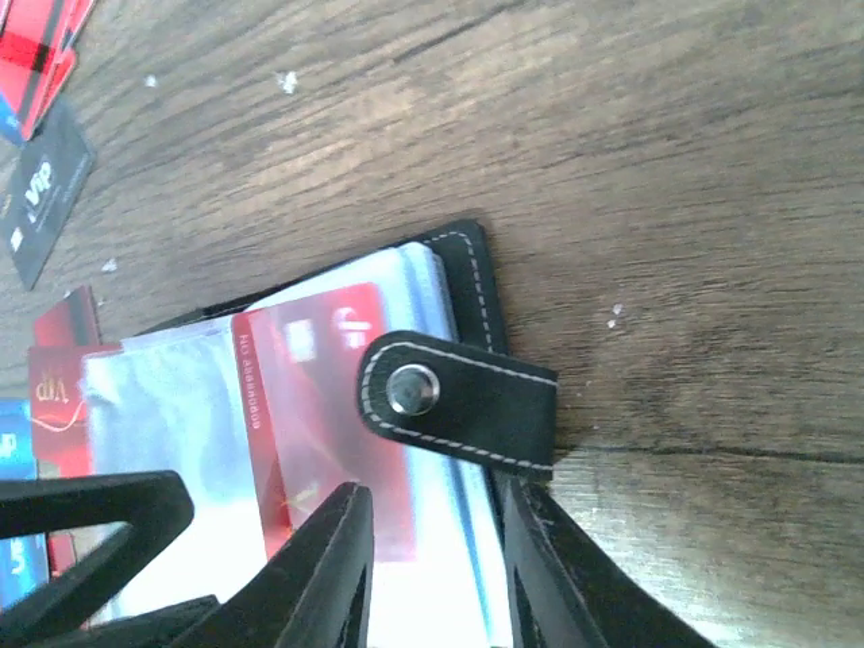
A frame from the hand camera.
### From the camera's view, would pushing the dark grey card at (x=56, y=162) on its right side make it slide toward the red credit card at (x=301, y=347)?
no

### Working up from the photo's lower edge, would the dark grey card at (x=56, y=162) be met later than the red credit card at (x=301, y=347)?
yes

### The dark grey card at (x=56, y=162) would end up on which side, left or right, if the picture were turned through 180°?
right

